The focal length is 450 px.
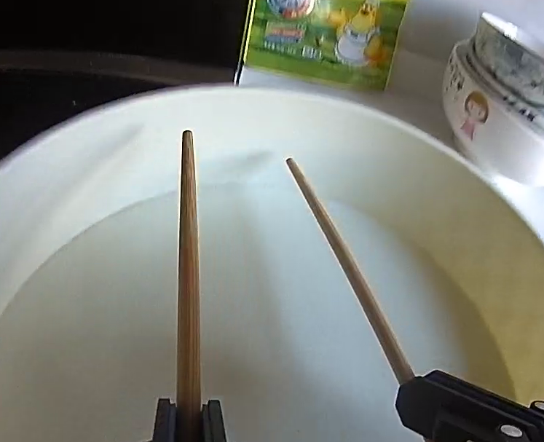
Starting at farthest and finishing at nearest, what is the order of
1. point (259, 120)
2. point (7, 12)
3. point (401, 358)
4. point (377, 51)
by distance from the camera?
point (377, 51) → point (7, 12) → point (259, 120) → point (401, 358)

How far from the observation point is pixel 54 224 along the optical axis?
0.180 meters

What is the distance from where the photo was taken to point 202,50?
0.320m

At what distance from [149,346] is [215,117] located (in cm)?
10.6

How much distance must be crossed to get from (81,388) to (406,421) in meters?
0.123

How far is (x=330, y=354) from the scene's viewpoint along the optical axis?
18.8 cm

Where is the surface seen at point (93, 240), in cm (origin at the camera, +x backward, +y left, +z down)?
(-19.5, 8.2, 0.8)

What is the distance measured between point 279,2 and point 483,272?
0.813 feet

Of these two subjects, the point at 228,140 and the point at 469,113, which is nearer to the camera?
the point at 228,140

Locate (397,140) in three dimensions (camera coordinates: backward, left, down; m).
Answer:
(-0.213, -0.062, -0.041)

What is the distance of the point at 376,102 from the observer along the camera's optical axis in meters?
0.373

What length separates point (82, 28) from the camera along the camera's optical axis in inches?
11.91

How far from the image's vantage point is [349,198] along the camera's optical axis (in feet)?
0.787

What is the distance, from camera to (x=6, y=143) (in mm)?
259

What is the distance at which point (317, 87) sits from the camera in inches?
14.41

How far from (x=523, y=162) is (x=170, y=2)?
27.6 centimetres

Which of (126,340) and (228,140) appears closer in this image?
(126,340)

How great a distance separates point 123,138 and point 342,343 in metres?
0.131

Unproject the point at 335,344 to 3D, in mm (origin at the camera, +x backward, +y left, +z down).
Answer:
(-191, -29, 53)

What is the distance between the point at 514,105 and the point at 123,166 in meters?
0.257

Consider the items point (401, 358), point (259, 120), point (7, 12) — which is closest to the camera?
point (401, 358)

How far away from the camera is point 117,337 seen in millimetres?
169

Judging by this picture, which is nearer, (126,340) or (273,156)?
(126,340)
